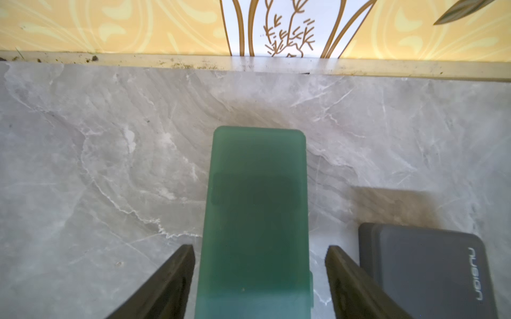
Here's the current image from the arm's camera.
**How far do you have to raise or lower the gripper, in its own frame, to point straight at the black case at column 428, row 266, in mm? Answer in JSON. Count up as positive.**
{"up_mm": -21}

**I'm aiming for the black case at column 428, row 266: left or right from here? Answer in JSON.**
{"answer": "right"}

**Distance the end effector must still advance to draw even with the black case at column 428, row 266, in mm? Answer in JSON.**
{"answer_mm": 8}

